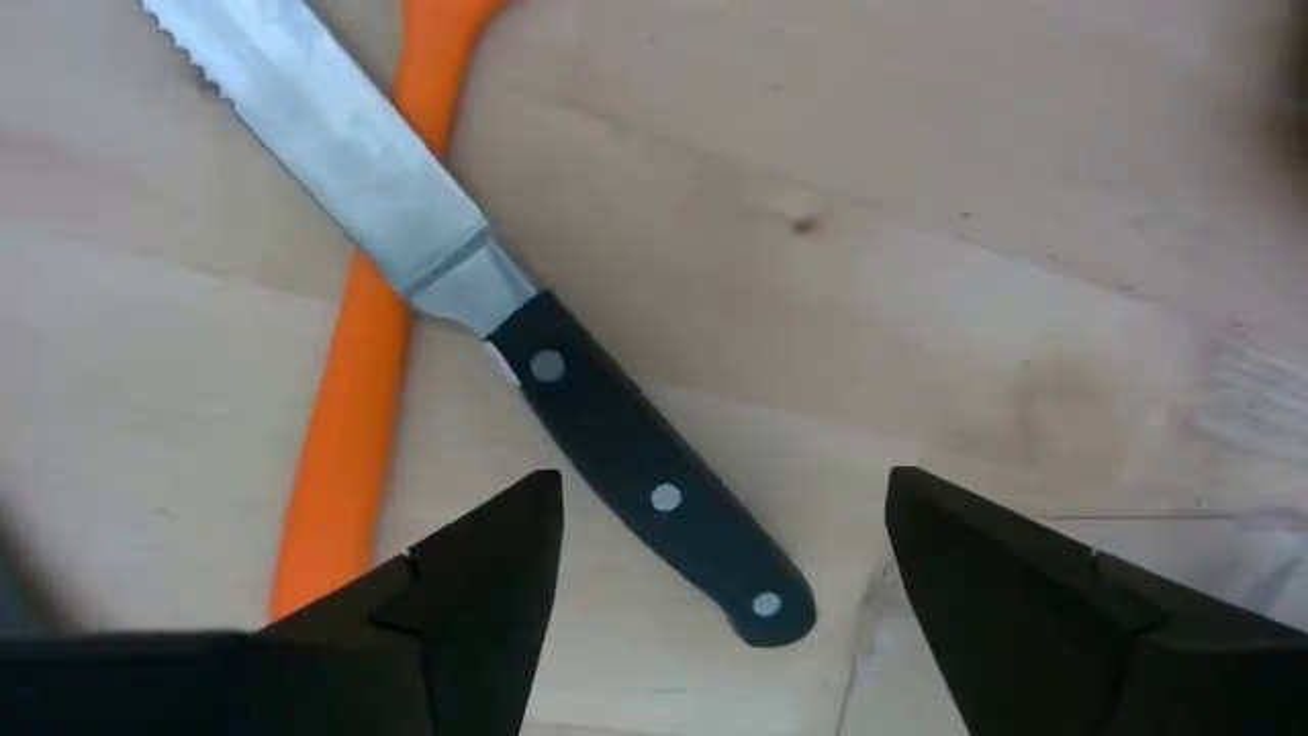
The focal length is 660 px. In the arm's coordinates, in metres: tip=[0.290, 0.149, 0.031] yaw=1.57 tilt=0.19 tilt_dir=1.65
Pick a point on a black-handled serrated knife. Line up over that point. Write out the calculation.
Black-handled serrated knife: pixel (616, 442)
Going straight down, the gripper lands at: (685, 428)
Error right in the image ≈ -0.015 m
Error up in the image ≈ 0.001 m
Image right, in the arm's axes = (cos(yaw), sin(yaw)) = (cos(1.57), sin(1.57)) = (0.001, 1.000)
Image up, in the arm's axes = (-sin(yaw), cos(yaw)) = (-1.000, 0.001)
Move = error right × image right + error up × image up = -0.015 × (0.001, 1.000) + 0.001 × (-1.000, 0.001) = (-0.001, -0.015) m
New position = tip + move = (0.290, 0.149) + (-0.001, -0.015) = (0.289, 0.134) m
Length of the move = √((-0.001)² + (-0.015)²) = 0.015 m
Lined up to begin with (within 0.02 m)? 0.015 < 0.02, so yes
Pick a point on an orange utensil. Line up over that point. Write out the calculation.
Orange utensil: pixel (368, 389)
Going straight down, the gripper lands at: (685, 428)
Error right in the image ≈ -0.062 m
Error up in the image ≈ 0.010 m
Image right, in the arm's axes = (cos(yaw), sin(yaw)) = (cos(1.57), sin(1.57)) = (0.001, 1.000)
Image up, in the arm's axes = (-sin(yaw), cos(yaw)) = (-1.000, 0.001)
Move = error right × image right + error up × image up = -0.062 × (0.001, 1.000) + 0.010 × (-1.000, 0.001) = (-0.010, -0.062) m
New position = tip + move = (0.290, 0.149) + (-0.010, -0.062) = (0.280, 0.087) m
Length of the move = √((-0.010)² + (-0.062)²) = 0.063 m
Lined up to begin with (within 0.02 m)? 0.063 ≥ 0.02, so no
